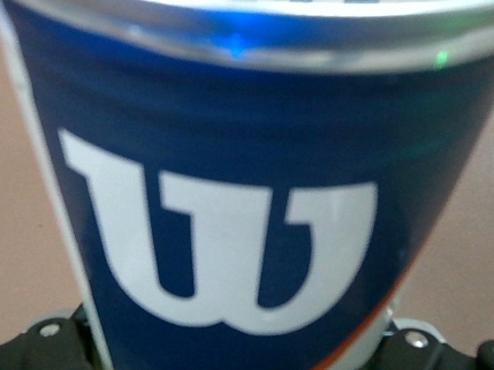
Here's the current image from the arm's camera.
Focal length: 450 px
Am I, at my fingertips, closer than 8 centimetres to the blue can? Answer yes or no.
No
